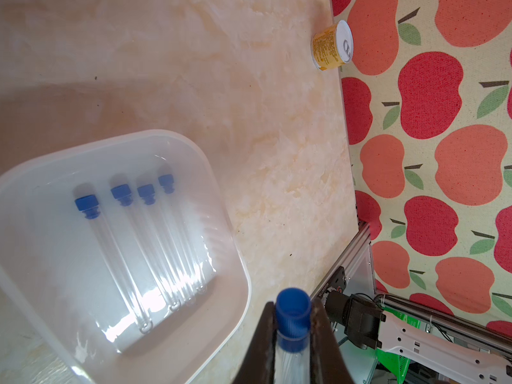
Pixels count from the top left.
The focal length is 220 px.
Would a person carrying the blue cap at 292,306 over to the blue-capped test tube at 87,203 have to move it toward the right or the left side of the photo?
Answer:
left
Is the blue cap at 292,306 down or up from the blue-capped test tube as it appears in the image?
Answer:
down
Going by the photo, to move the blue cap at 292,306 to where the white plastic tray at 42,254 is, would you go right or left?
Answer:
left
